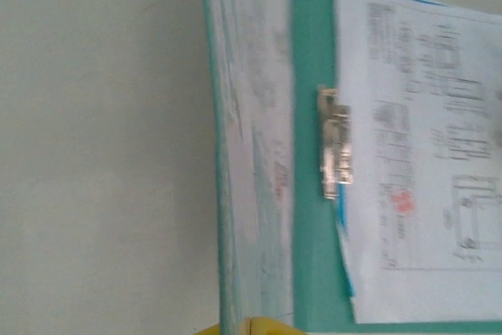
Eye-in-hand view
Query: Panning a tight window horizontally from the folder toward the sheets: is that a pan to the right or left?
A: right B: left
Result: A
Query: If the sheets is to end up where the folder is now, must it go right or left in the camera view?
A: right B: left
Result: B
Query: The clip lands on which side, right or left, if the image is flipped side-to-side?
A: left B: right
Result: A
